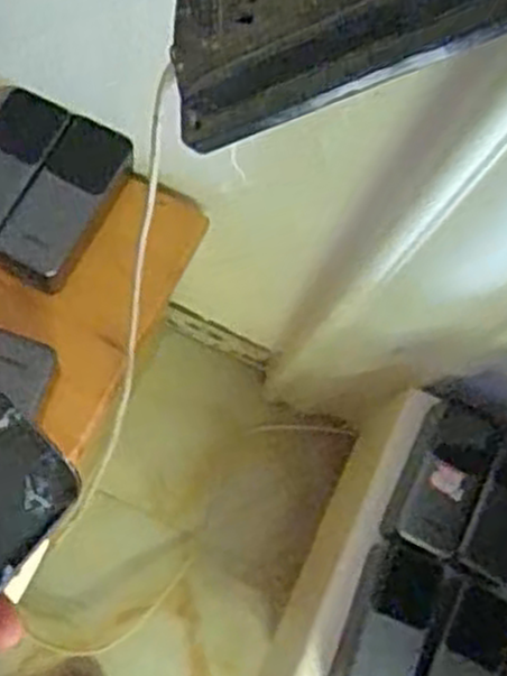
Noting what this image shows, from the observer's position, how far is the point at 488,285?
62.6cm

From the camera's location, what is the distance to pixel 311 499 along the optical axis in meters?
1.102

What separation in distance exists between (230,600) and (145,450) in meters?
0.207

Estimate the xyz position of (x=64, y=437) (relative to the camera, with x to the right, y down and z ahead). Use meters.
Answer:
(-0.144, 0.075, 0.685)

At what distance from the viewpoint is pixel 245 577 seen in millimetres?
1083

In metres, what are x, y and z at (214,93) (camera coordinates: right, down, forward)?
(-0.015, -0.093, 0.338)

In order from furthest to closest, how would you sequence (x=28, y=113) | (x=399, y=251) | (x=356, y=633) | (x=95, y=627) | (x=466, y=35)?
1. (x=95, y=627)
2. (x=356, y=633)
3. (x=28, y=113)
4. (x=399, y=251)
5. (x=466, y=35)

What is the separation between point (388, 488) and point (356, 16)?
598 mm

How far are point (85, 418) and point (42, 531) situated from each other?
1.363 ft

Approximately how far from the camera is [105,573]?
109.9cm

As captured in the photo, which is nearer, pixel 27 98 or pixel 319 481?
pixel 27 98

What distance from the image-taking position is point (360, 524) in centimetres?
85.0

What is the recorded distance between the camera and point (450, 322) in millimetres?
707

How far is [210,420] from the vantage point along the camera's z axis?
3.769 ft

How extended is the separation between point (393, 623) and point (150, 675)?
0.407 m

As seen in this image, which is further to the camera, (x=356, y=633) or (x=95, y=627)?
(x=95, y=627)

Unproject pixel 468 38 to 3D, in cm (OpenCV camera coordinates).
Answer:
(7.1, -9.9, 29.5)

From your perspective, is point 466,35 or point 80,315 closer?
point 466,35

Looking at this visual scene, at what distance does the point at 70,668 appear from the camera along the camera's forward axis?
1.043 metres

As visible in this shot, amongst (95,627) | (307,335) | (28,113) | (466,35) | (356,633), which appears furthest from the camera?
(95,627)

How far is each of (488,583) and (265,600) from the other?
362 millimetres

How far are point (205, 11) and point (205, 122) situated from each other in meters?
0.042

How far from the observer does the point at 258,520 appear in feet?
3.625
